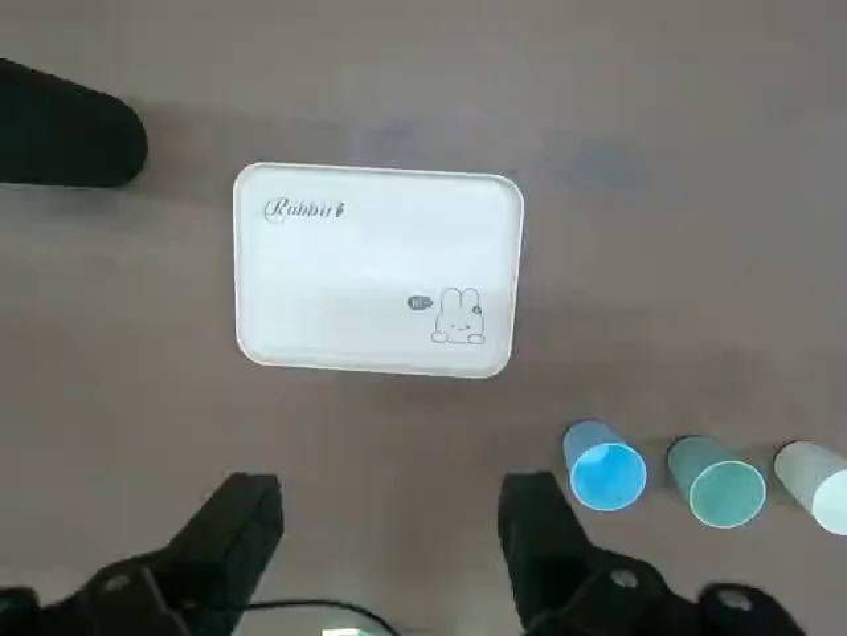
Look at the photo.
Prompt: For a 0.6 meters opening, is the white tray at (380,270) narrow enough? True or false?
Response: True.

Prompt: How far back from the lens is the white tray at (380,270)? Use a full sentence.
Response: The distance between the camera and the white tray at (380,270) comes out to 0.562 meters.

Prompt: Checking: how far is the green cup at (716,484) from my camera right now? Use a full sentence.
Response: The range from the camera to the green cup at (716,484) is 0.556 meters.

Prompt: Give the depth of the blue cup at (606,467) relative to the camera. Use a full sentence.
Response: The blue cup at (606,467) has a depth from the camera of 0.577 meters.

